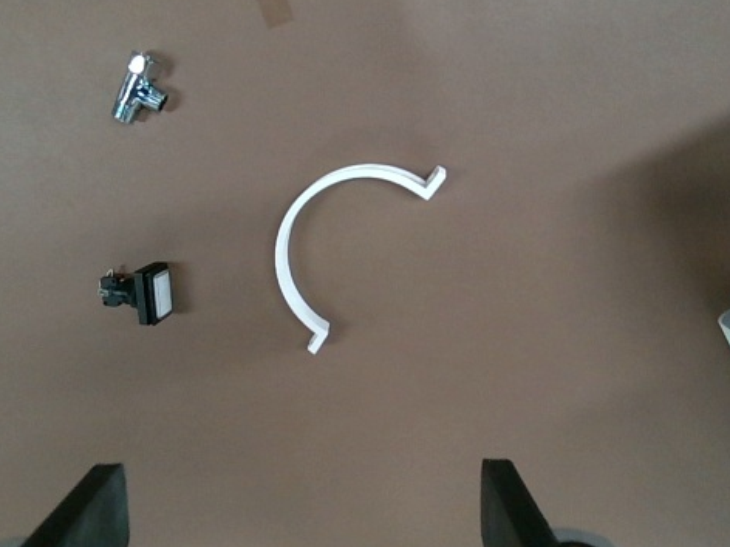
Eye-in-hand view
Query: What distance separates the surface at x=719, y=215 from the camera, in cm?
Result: 51.6
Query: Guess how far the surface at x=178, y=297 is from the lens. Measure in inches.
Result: 21.7
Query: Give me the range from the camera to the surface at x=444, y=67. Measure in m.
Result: 0.484
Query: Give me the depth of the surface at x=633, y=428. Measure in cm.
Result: 58.0
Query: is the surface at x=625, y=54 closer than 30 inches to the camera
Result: Yes
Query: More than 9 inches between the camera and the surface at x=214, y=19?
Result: Yes
